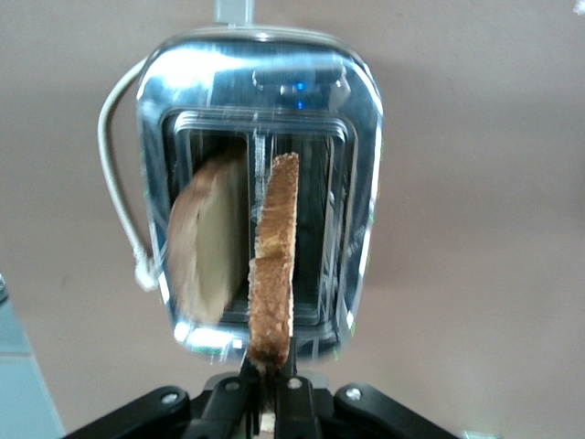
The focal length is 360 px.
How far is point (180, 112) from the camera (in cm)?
20.7
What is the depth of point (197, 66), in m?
0.20
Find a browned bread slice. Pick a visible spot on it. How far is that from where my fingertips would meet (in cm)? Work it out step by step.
Where the fingertips would meet: at (273, 357), depth ≈ 16.4 cm
Browned bread slice: at (275, 265), depth ≈ 13.2 cm
Forward = object depth - fingertip depth = 13.2 - 16.4 = -3.2 cm
Right of the fingertips ≈ 0.3 cm
Down from the fingertips ≈ -4.7 cm
Straight-line distance = sqrt(forward^2 + right^2 + down^2) = sqrt((-3.2)^2 + 0.3^2 + (-4.7)^2) = 5.7 cm
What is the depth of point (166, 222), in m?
0.24
